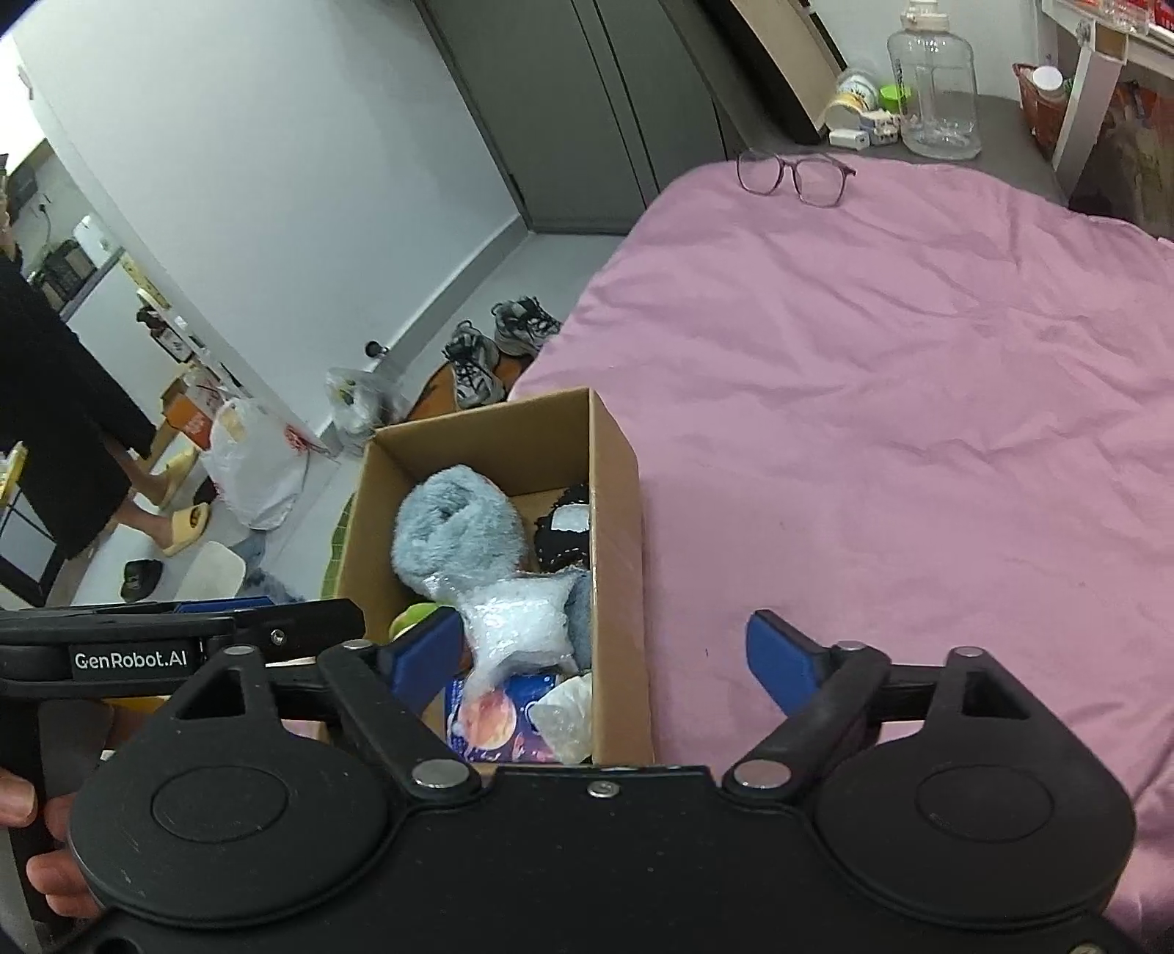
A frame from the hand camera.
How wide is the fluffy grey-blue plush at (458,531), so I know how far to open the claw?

Roughly 7.8 cm

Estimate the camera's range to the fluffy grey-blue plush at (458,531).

Roughly 30.5 cm

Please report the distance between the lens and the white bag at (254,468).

Roughly 115.0 cm

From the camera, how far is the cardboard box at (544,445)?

Roughly 34.3 cm

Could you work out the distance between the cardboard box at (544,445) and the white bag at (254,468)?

Roughly 114.5 cm

